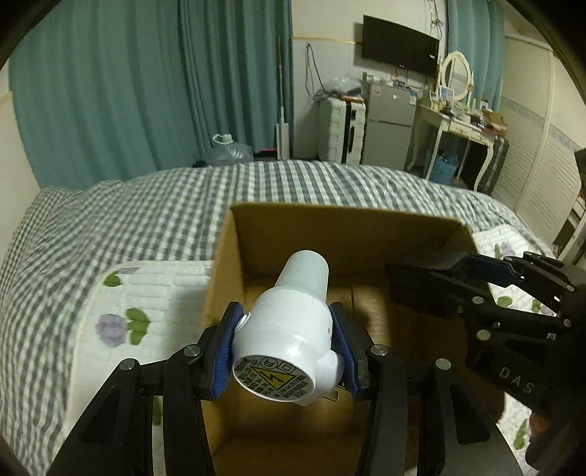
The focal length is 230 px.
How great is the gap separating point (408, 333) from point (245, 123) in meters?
2.097

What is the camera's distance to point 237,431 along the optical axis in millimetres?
155

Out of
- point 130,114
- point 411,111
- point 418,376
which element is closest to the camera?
point 418,376

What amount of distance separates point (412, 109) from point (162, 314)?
1909 millimetres

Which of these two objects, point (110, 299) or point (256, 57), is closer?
point (110, 299)

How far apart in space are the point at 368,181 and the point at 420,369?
13.61 inches

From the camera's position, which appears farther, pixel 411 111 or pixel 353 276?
pixel 411 111

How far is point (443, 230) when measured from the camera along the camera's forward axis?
179 millimetres

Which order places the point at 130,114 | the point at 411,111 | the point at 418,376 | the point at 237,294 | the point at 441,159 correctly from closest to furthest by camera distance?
the point at 418,376, the point at 237,294, the point at 130,114, the point at 411,111, the point at 441,159

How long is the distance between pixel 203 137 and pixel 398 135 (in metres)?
1.697

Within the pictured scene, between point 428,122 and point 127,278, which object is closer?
point 127,278

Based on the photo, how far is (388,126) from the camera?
1379 mm

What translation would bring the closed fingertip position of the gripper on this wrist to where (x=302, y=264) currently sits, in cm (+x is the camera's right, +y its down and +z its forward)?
(1.1, -2.7, 0.4)

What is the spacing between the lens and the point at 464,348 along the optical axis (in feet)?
0.472

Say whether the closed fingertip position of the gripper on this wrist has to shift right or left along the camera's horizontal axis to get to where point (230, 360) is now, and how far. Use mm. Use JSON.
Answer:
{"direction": "left", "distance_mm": 21}

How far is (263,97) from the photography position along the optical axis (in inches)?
64.77

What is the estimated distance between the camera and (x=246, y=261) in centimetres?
22.0

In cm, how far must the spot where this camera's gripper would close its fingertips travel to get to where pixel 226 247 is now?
5.9

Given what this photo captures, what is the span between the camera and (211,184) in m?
0.369

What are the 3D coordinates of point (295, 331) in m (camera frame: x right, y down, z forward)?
(0.004, 0.030, 0.079)

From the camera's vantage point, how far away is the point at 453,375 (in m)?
0.053

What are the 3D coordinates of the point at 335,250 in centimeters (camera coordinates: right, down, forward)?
(4.8, 0.0, 20.8)

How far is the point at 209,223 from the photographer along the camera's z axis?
1.001 ft

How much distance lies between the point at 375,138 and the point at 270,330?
69.93 inches

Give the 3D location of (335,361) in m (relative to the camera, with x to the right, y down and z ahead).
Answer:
(0.020, 0.043, 0.079)

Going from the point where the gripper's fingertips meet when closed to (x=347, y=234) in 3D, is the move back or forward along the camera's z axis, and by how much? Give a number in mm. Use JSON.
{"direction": "forward", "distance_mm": 61}

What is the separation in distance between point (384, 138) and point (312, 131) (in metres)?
0.670
